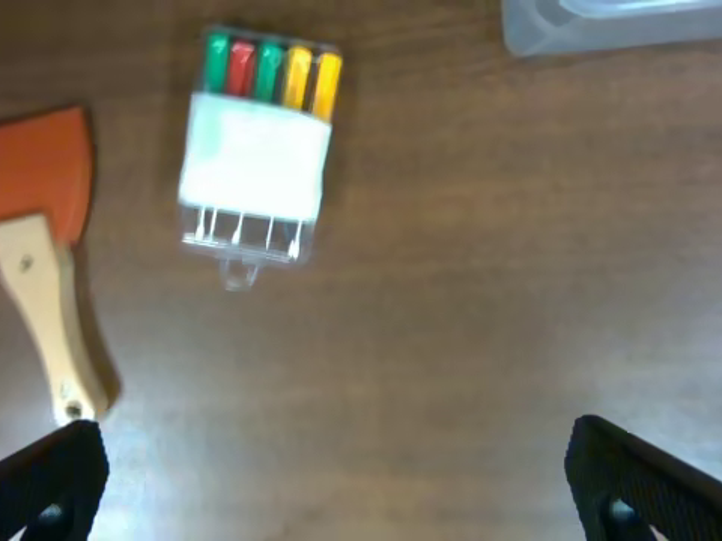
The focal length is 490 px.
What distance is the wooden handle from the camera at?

10.2 in.

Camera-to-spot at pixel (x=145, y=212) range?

10.6 in.

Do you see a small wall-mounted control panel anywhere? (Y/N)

N.

